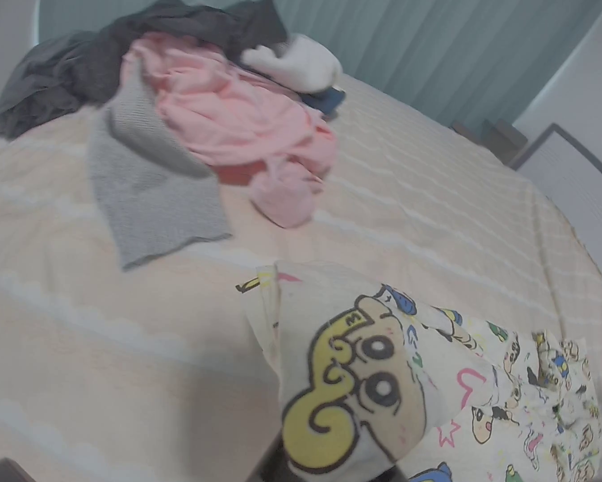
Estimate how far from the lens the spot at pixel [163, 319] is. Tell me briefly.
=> Looks like 130 millimeters.
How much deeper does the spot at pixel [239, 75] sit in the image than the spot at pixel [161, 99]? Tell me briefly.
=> 69 millimeters.
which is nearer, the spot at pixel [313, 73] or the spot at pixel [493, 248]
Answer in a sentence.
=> That would be the spot at pixel [313, 73].
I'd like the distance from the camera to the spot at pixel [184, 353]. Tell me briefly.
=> Estimated at 121 millimeters.
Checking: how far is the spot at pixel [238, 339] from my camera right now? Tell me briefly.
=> Close to 136 millimeters.
